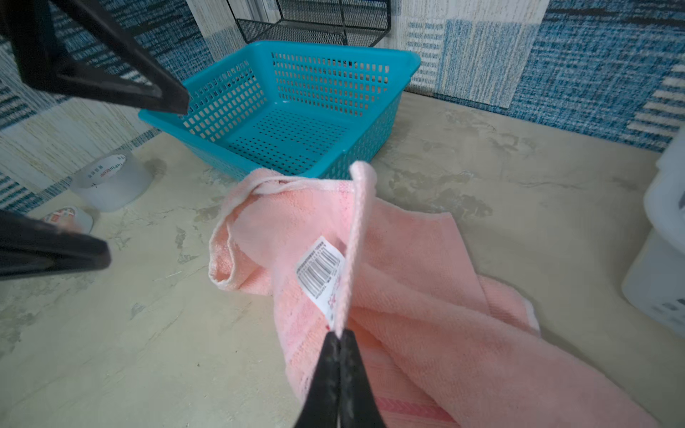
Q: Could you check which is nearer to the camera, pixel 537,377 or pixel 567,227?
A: pixel 537,377
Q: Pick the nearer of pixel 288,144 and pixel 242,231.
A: pixel 242,231
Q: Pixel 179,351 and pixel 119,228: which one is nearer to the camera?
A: pixel 179,351
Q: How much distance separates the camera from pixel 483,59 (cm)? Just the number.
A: 39
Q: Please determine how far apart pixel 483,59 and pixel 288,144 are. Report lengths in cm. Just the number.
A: 34
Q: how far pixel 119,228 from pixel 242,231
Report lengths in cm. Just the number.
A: 32
